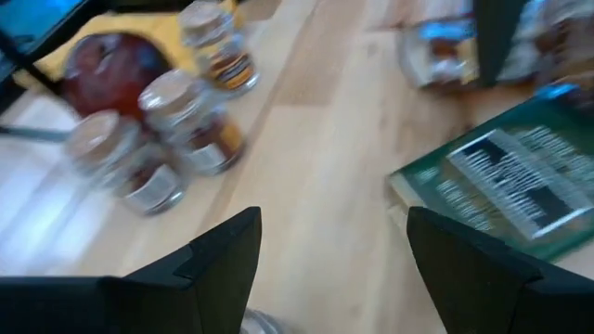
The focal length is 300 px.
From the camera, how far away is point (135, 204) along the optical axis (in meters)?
0.177

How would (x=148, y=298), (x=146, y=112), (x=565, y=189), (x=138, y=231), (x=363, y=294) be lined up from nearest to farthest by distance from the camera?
(x=148, y=298), (x=565, y=189), (x=363, y=294), (x=146, y=112), (x=138, y=231)

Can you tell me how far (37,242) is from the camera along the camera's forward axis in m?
0.201

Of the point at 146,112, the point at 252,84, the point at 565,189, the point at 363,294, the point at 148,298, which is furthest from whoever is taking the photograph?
the point at 252,84

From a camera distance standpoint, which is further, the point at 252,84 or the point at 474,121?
the point at 252,84

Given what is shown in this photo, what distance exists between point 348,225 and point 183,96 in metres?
0.107

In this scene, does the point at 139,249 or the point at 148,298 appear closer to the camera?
the point at 148,298

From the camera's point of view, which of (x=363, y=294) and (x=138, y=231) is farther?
(x=138, y=231)

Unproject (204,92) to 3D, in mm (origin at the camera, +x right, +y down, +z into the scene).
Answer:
(-51, -42, 162)

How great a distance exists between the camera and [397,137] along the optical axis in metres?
0.176

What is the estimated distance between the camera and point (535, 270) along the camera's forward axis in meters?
0.060

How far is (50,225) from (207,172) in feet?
0.401

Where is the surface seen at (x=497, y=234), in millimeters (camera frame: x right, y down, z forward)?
(70, 23, 105)

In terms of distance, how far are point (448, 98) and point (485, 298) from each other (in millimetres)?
147

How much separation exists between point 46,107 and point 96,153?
0.217 m

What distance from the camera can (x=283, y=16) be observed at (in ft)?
0.922

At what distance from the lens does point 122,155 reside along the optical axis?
0.503 feet

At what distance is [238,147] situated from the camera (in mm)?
192

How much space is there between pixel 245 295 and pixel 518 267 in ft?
0.230

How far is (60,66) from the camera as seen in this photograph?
0.315 metres

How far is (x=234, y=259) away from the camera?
0.079m

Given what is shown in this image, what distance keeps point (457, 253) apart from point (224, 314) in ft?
0.196

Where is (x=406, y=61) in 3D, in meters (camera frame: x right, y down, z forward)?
(0.072, -0.073, 0.200)
